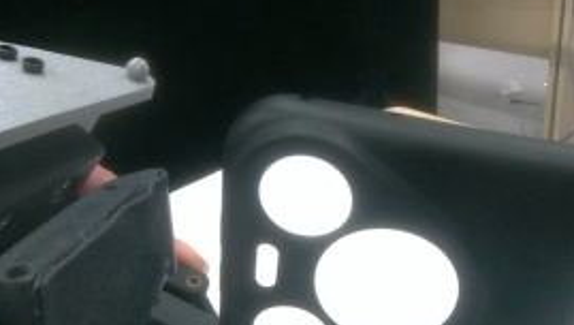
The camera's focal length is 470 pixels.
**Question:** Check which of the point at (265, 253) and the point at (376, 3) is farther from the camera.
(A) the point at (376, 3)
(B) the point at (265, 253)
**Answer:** A

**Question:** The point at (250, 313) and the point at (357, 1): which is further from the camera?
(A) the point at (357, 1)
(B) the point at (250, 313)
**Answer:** A

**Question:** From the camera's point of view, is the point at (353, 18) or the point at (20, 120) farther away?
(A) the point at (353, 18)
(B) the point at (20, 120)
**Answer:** A

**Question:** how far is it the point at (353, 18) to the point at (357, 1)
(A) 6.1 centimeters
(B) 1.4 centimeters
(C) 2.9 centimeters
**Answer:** A

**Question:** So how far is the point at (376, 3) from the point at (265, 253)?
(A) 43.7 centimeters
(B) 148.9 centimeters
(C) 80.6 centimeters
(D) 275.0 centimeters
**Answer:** B

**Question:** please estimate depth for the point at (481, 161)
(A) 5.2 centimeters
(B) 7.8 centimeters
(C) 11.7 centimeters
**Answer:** B

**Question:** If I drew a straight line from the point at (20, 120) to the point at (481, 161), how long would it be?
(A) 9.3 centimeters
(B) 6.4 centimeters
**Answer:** A

